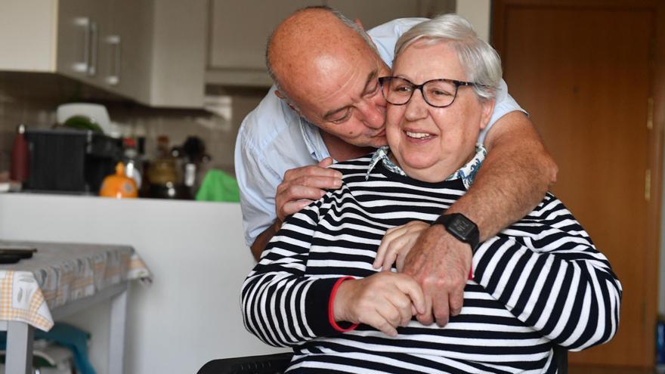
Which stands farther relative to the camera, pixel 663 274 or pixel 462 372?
pixel 663 274

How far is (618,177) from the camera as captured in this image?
14.7 feet

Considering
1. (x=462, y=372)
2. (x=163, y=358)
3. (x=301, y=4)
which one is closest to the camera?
(x=462, y=372)

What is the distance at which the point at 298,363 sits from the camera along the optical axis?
1275 mm

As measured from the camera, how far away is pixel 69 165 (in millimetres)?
2883

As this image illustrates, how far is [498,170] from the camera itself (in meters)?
1.25

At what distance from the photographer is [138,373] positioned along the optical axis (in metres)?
2.70

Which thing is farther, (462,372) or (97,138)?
(97,138)

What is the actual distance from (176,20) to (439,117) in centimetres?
324

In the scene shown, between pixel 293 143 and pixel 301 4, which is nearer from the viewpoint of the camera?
pixel 293 143

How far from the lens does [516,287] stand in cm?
113

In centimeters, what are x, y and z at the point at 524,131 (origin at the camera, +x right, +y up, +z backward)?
(38, 11, -140)

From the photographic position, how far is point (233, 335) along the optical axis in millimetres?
2678

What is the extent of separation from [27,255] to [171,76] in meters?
2.42

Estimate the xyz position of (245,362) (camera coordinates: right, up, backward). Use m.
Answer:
(-0.16, -0.33, -1.33)

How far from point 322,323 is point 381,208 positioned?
26cm

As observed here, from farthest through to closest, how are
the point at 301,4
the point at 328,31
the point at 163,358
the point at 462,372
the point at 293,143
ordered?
1. the point at 301,4
2. the point at 163,358
3. the point at 293,143
4. the point at 328,31
5. the point at 462,372

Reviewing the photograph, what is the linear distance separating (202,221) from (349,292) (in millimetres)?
1619

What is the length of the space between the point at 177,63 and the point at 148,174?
682 mm

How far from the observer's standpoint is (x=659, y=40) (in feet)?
14.5

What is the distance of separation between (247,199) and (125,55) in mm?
2265

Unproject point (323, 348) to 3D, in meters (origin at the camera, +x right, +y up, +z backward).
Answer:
(-0.02, -0.28, -1.25)

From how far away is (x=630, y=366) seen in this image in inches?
176
